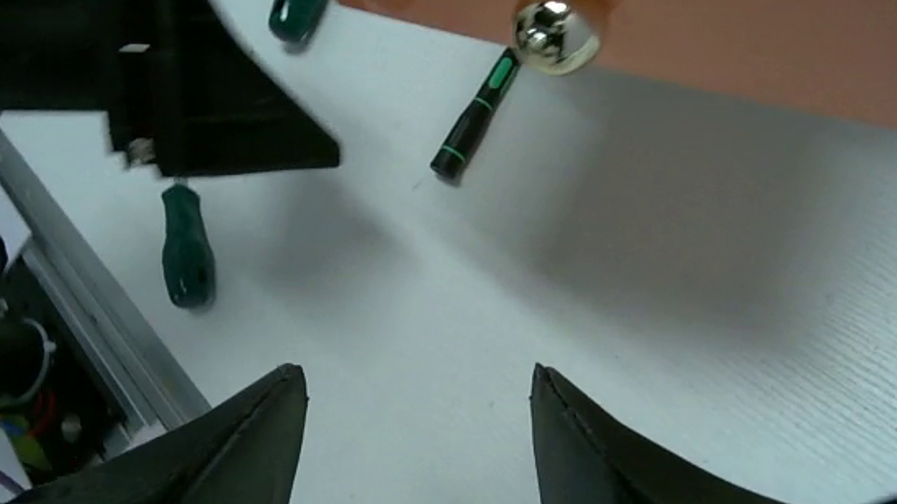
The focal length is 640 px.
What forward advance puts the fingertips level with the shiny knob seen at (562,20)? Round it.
6 centimetres
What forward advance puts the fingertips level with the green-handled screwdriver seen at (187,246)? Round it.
24 centimetres
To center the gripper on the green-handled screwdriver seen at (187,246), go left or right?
Left
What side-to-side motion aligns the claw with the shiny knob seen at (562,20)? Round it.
3 centimetres right
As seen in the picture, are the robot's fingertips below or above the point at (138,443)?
Above
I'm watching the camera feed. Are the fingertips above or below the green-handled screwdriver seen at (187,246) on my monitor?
Below
